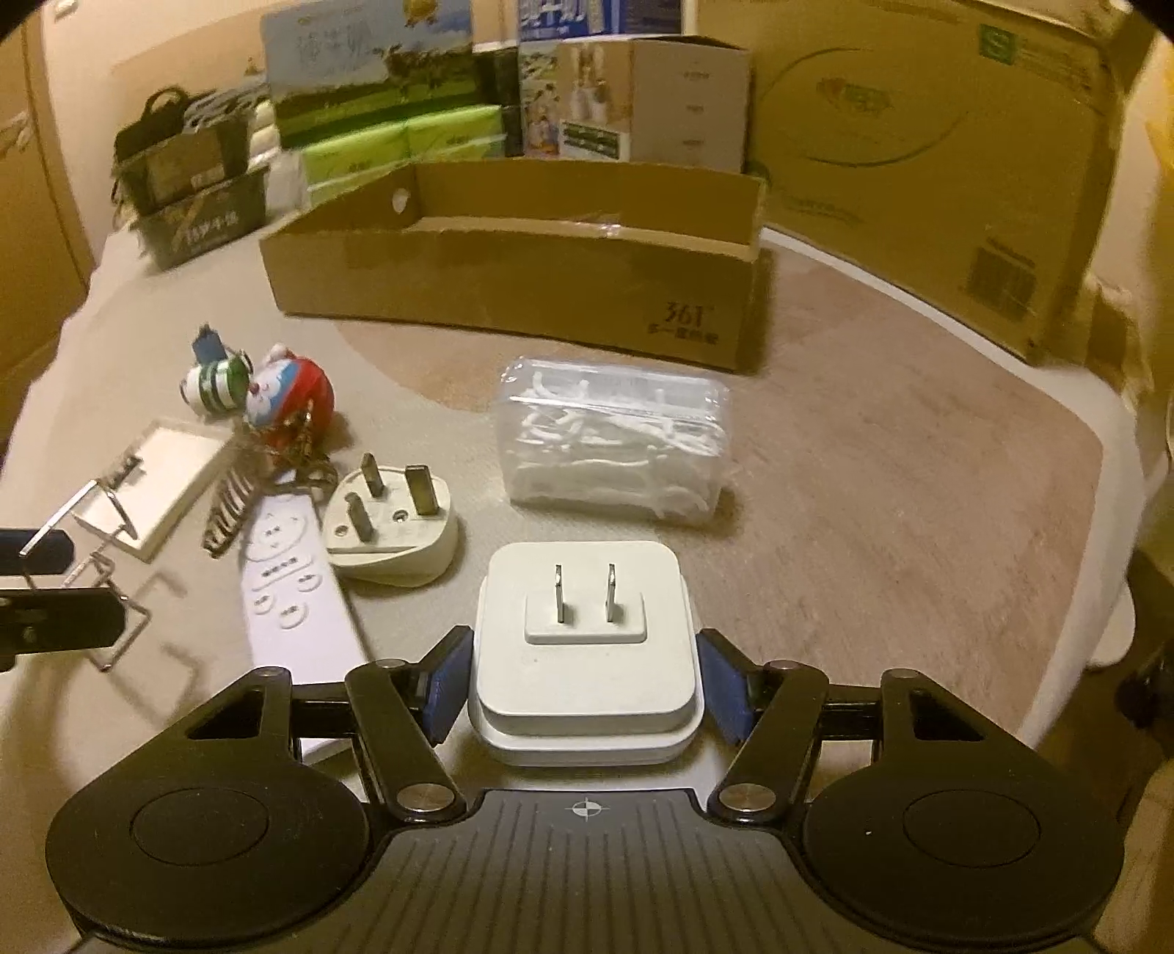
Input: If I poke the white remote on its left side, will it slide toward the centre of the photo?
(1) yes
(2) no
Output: 1
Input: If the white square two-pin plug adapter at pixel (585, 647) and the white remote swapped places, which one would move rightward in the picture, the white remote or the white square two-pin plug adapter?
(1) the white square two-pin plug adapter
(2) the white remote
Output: 2
